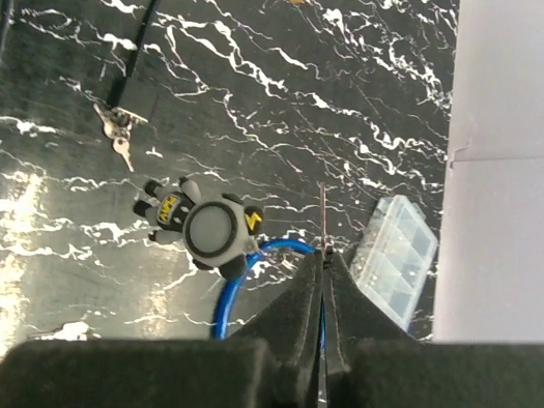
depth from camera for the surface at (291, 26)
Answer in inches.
22.1 inches
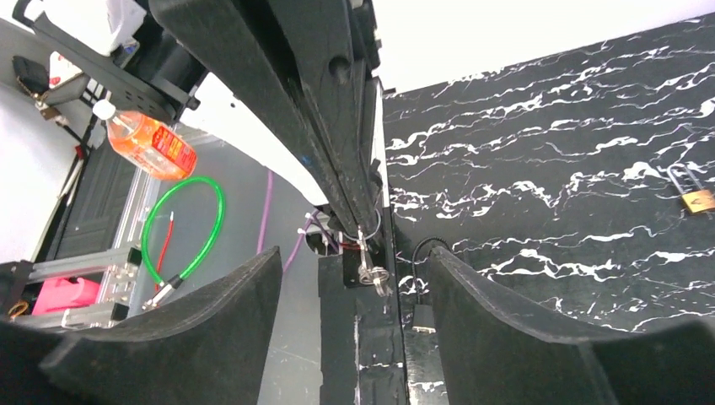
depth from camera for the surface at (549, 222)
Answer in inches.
20.1 inches
